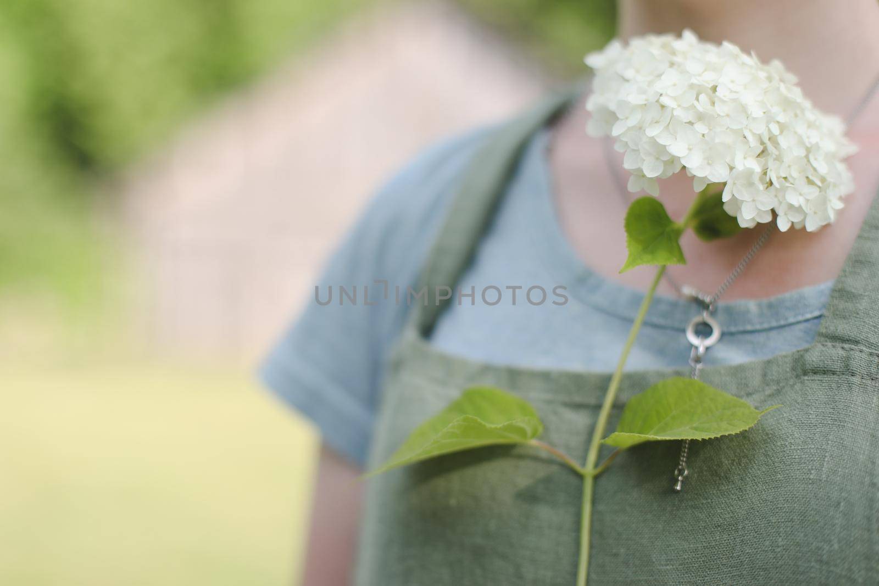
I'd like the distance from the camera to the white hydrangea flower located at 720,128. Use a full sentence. The white hydrangea flower located at 720,128 has a depth from the camera of 55.9 cm.
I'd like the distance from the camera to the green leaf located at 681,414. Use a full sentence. The green leaf located at 681,414 has a depth from the camera of 56.4 cm.
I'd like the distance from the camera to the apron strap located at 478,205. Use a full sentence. The apron strap located at 478,205 has a depth from the camera of 73.6 cm.
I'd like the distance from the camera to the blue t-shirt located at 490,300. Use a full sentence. The blue t-shirt located at 490,300 has a depth from the camera of 71.1 cm.
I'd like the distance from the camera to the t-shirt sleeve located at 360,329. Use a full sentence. The t-shirt sleeve located at 360,329 has a depth from the camera of 80.1 cm.
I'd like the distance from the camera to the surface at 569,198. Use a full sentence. The surface at 569,198 has a depth from the camera of 75.0 cm.
